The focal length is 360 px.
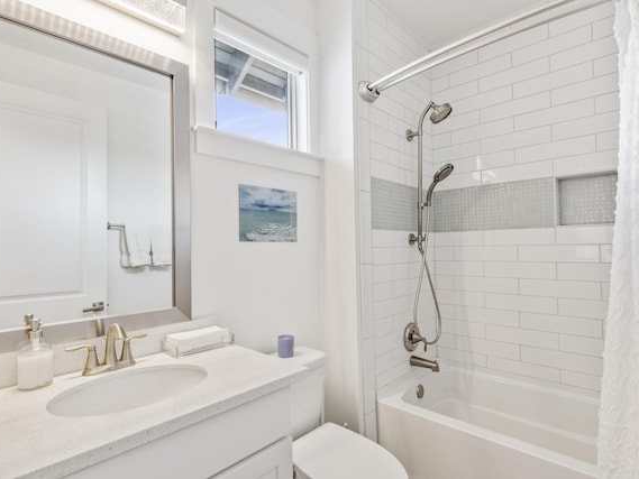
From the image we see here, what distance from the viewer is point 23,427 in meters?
0.77

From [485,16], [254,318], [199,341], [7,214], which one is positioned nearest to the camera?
[7,214]

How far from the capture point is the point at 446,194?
93.2 inches

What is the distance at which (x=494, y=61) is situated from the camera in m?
2.15

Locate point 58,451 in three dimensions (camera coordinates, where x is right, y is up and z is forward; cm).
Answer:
(-49, -40, 67)

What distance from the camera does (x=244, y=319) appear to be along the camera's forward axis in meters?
1.59

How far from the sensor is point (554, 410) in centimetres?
188

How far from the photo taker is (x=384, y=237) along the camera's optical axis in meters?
1.97

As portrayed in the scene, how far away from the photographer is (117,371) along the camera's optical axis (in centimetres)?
110

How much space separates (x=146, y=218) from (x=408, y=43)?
1.91m

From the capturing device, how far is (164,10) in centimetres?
134

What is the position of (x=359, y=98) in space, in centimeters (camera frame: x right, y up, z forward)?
(21, 74, 185)

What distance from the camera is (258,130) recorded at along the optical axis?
1.78 meters

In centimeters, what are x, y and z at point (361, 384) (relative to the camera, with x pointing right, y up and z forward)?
(21, -72, 175)

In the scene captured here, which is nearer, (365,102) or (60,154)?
(60,154)

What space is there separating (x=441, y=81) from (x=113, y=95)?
199 cm

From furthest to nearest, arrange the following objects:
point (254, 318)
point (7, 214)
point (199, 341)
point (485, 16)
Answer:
1. point (485, 16)
2. point (254, 318)
3. point (199, 341)
4. point (7, 214)

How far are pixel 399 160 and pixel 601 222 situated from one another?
1.09 metres

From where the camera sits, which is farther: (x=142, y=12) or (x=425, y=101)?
(x=425, y=101)

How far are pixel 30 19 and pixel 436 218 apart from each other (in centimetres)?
219

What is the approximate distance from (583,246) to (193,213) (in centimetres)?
194

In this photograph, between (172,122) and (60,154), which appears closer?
(60,154)

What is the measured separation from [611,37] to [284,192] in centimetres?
181
